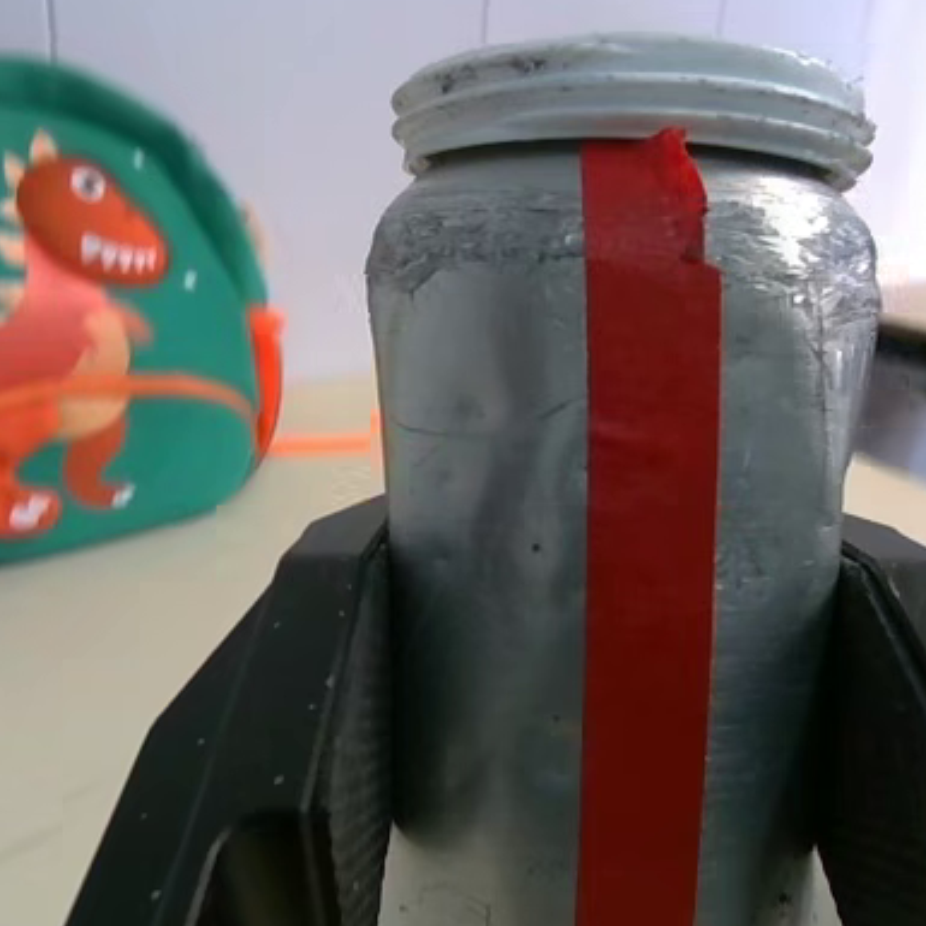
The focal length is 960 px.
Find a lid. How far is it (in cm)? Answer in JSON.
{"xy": [756, 99], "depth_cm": 7.0}
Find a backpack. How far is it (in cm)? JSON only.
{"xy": [30, 345], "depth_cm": 49.4}
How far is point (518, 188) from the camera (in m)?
0.070
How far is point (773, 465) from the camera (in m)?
0.070
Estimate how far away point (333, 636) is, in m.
0.071
